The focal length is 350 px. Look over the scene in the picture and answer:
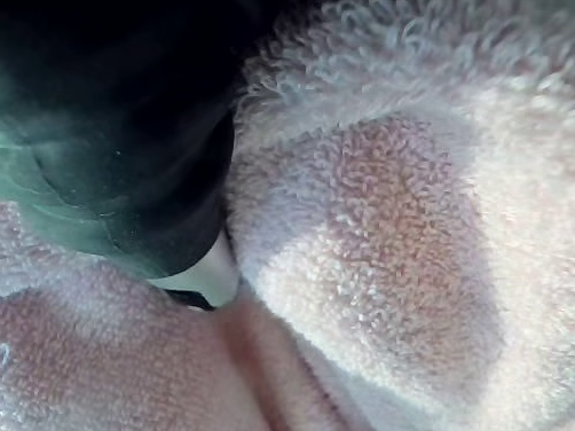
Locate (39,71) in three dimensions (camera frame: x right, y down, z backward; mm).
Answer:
(-32, -19, -44)

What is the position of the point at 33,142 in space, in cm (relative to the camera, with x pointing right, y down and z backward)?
(-4.7, -1.3, -6.2)

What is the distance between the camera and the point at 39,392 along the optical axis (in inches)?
3.34

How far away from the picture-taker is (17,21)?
3.5 cm

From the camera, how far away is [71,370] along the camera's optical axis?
0.288 ft

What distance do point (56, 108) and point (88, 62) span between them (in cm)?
1.1

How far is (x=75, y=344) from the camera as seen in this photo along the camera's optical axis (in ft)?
0.290

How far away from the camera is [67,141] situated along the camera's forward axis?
0.204ft

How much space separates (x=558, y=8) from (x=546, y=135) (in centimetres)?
2.6

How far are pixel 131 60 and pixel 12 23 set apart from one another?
0.017 metres

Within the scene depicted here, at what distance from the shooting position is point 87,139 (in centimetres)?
6.2

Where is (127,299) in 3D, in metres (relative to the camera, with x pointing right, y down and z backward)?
(-0.044, 0.023, -0.092)

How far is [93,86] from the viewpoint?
5.0cm

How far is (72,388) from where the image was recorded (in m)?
0.088

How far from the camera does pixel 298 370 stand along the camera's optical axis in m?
0.109
